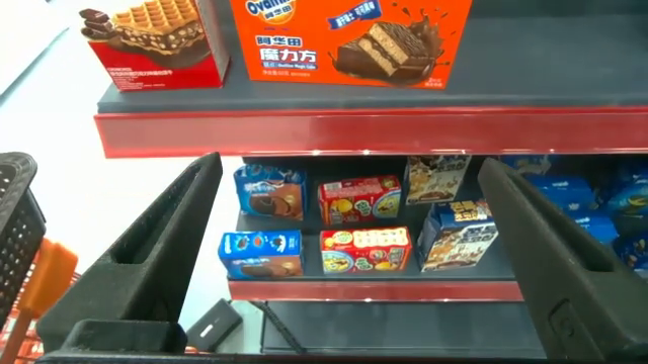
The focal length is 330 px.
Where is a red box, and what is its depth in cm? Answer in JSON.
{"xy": [356, 198], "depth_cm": 59.4}
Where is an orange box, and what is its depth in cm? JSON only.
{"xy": [349, 41], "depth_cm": 25.6}
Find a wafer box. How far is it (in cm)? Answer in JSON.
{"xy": [158, 49], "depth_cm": 26.4}
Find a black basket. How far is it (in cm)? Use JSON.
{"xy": [21, 215], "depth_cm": 30.2}
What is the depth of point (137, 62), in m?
0.272
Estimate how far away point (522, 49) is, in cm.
32.3
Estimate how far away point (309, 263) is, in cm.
59.7
